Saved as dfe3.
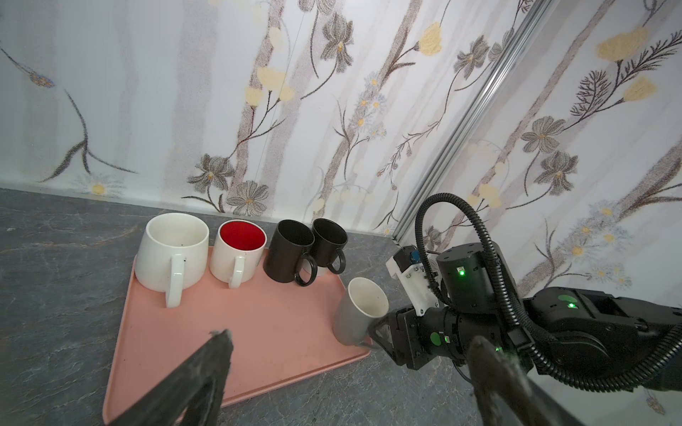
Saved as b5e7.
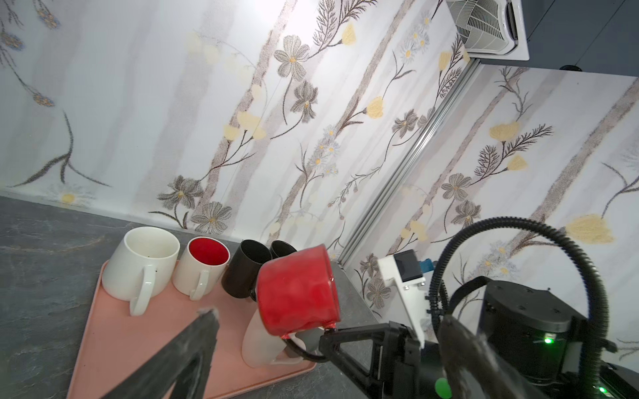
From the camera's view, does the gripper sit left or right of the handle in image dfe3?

right

